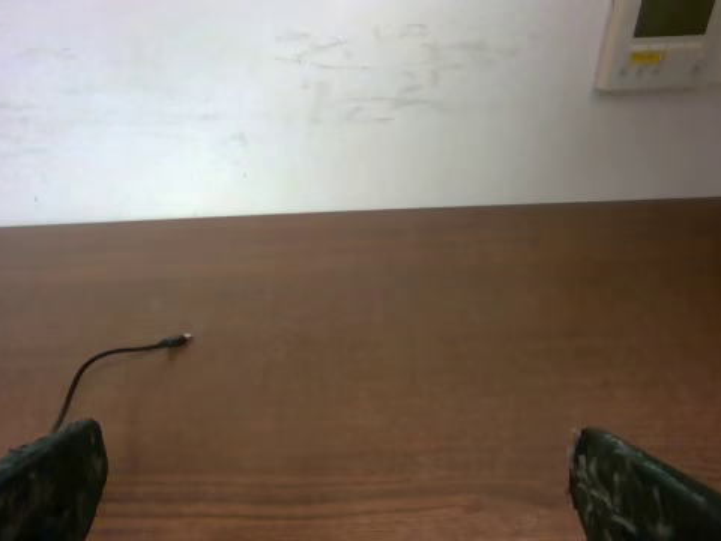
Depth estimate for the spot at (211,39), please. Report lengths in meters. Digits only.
0.517
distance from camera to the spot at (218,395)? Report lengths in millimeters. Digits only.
343
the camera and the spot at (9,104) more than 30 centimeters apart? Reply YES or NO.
YES
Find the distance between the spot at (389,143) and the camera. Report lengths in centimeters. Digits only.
58.9
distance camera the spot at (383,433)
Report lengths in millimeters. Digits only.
313
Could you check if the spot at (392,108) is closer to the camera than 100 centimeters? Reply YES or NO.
YES
